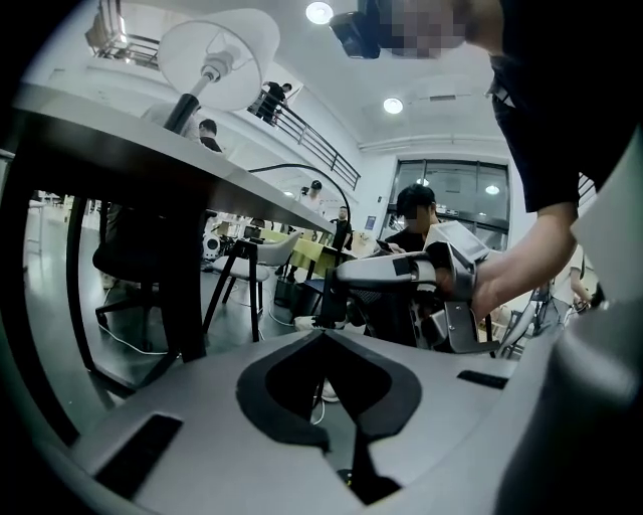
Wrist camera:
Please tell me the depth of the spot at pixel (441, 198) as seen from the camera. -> 3360 mm
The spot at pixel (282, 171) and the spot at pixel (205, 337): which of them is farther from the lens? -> The spot at pixel (282, 171)
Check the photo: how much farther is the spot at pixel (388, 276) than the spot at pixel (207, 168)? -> 53 mm
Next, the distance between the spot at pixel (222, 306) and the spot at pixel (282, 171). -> 3539 mm
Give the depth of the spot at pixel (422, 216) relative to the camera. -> 702 mm
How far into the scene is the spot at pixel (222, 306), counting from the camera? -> 1115 mm
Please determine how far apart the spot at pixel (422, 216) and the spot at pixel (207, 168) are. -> 881 mm
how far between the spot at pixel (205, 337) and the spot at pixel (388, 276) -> 1047 mm
